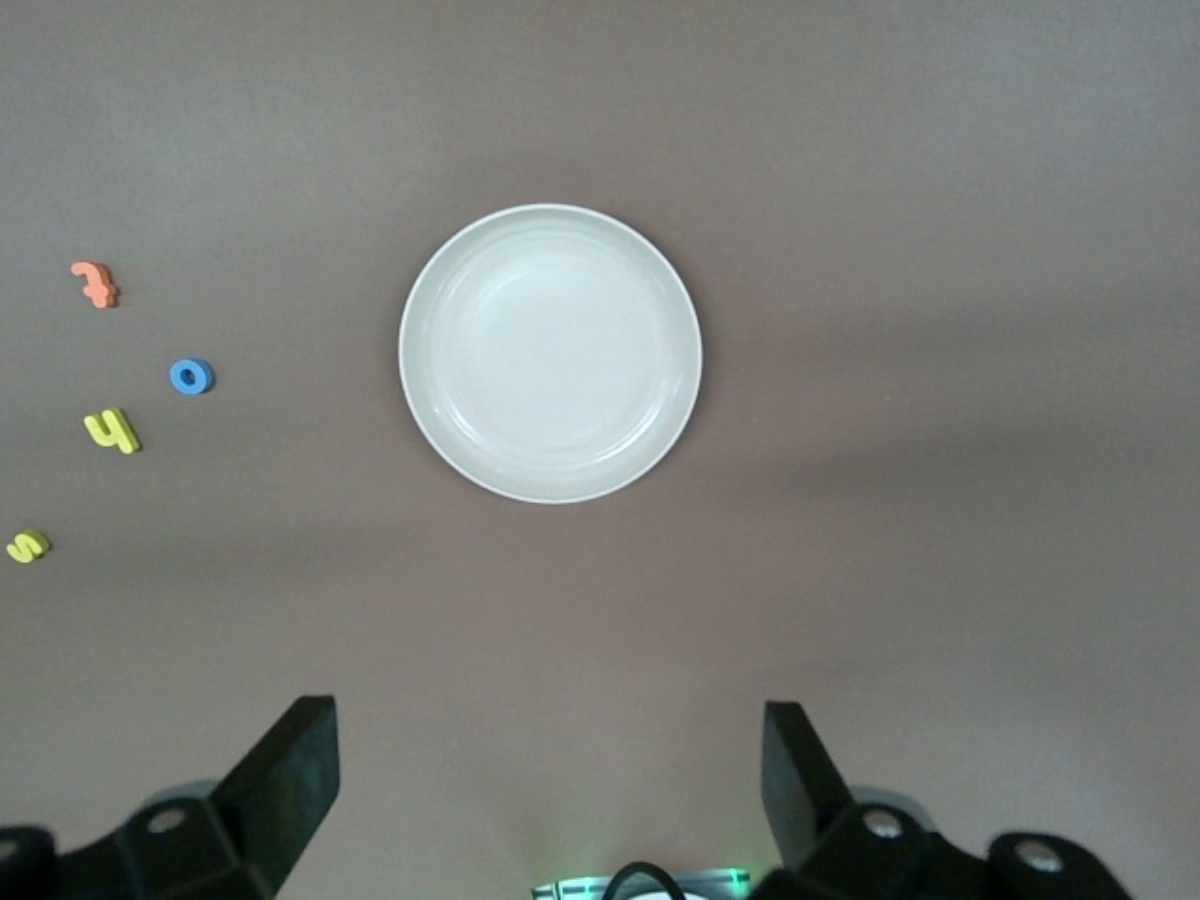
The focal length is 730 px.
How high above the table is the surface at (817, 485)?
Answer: Its height is 0.0 cm.
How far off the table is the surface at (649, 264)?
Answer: Its height is 1.7 cm.
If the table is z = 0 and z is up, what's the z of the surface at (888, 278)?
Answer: It's 0.0 cm up.
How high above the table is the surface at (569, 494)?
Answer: It's 1.8 cm up.
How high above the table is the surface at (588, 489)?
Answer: Its height is 1.7 cm.
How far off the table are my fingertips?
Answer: The tips are 35.7 cm up.
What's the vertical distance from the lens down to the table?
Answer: It's 49.3 cm up.
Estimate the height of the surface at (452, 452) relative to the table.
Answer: Its height is 1.8 cm.
